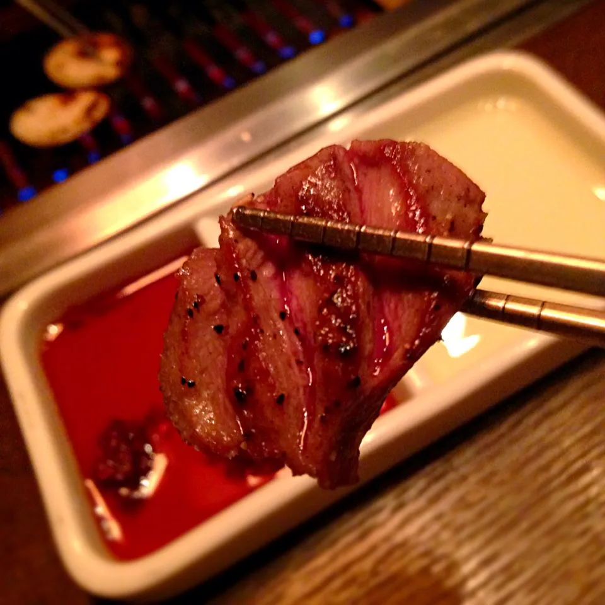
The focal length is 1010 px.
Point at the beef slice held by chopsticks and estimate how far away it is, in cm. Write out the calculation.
Position in the image: (314, 312)
Edge pixels: (205, 448), (437, 155)
Size in pixels = sqrt((437 - 205)^2 + (448 - 155)^2) = 374 px
True size: about 6.0 cm
Depth = focal length * true size / size in pixels = 1010 * 6.0 / 374 = 16.2 cm
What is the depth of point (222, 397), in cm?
16.5
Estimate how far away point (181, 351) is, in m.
0.170
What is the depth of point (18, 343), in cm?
23.3
